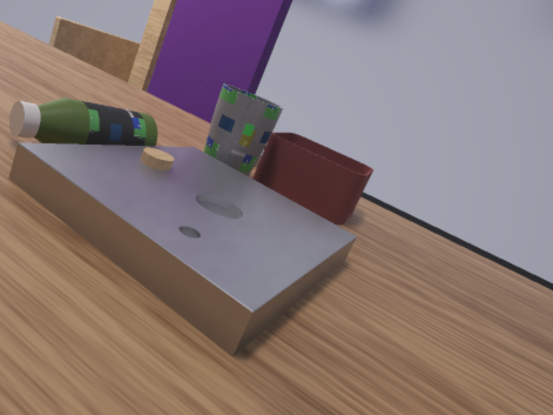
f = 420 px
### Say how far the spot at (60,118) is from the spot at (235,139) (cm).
19

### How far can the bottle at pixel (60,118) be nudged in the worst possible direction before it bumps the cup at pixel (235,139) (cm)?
8

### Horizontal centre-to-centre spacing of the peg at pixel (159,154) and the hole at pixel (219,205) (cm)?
8

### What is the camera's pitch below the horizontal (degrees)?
16

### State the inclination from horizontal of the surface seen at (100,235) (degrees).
90

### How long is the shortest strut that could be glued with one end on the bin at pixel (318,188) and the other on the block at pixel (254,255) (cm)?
9

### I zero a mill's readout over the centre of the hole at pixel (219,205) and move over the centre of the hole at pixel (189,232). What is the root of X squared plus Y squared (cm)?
7

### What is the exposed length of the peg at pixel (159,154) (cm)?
1

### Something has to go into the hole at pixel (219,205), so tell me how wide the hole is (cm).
4

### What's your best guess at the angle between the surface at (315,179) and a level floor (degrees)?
90

